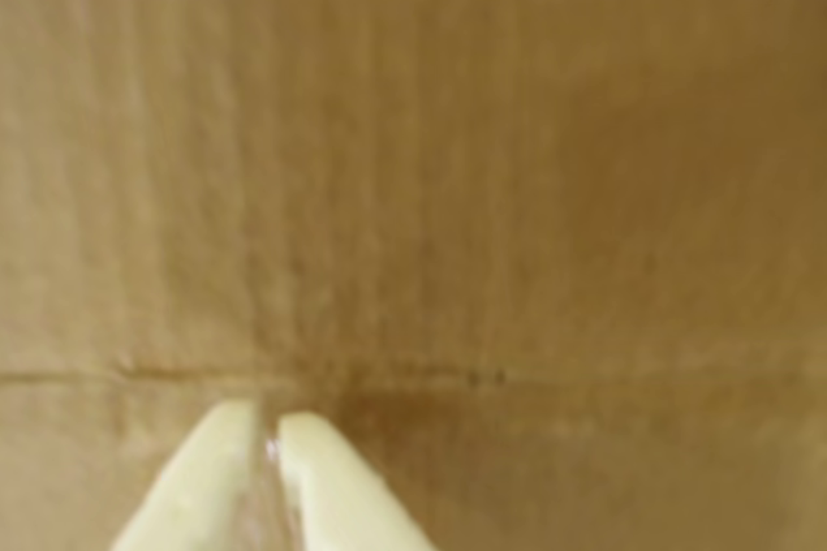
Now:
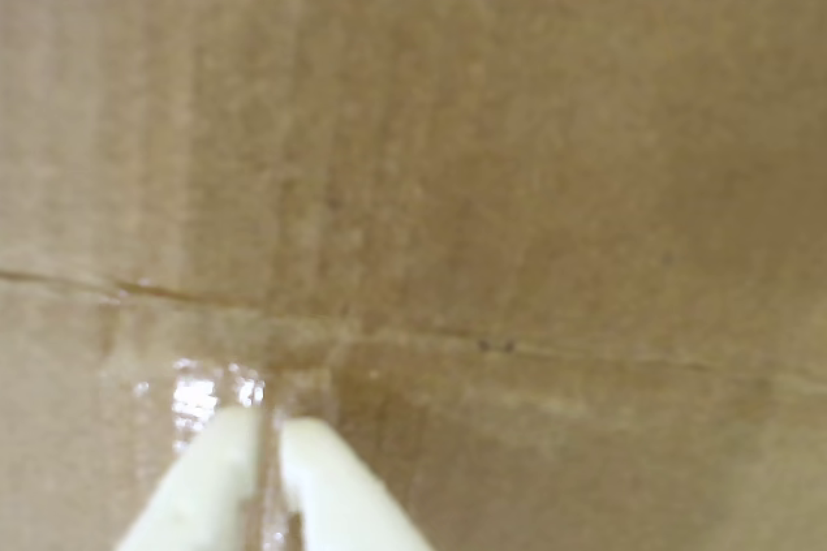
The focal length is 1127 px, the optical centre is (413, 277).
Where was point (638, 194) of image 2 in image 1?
[598, 211]
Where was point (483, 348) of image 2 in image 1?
[474, 380]
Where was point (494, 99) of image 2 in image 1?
[431, 145]
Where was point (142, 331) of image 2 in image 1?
[151, 409]
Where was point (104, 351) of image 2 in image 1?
[122, 431]
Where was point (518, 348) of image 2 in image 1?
[510, 376]
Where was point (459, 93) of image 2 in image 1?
[395, 145]
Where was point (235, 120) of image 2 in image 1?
[190, 207]
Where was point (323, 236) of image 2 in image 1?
[296, 300]
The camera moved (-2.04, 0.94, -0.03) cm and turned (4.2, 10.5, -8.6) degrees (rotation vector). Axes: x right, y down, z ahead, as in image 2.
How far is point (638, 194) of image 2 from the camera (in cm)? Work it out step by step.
In image 1: (598, 211)
Lens distortion: small
With the camera's turn undone = (598, 211) rotated by (-4.2, -10.5, 8.6) degrees = (392, 307)
Disparity in x = 392 - 638 = -246 px
Pixels from centre = 392 - 413 = -21 px
Depth = (focal length * move right - pixels from centre * move ahead) / disparity = (1127 * (-2.04) - (-21) * (-0.03)) / (-246) = (-2299.08 - 0.63) / (-246) = -2299.71 / (-246) = 9.3 cm
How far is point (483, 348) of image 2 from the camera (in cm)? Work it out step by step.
In image 1: (474, 380)
Lens distortion: small
With the camera's turn undone = (474, 380) rotated by (-4.2, -10.5, 8.6) degrees = (244, 458)
Disparity in x = 244 - 483 = -239 px
Pixels from centre = 244 - 413 = -169 px
Depth = (focal length * move right - pixels from centre * move ahead) / disparity = (1127 * (-2.04) - (-169) * (-0.03)) / (-239) = (-2299.08 - 5.07) / (-239) = -2304.15 / (-239) = 9.6 cm
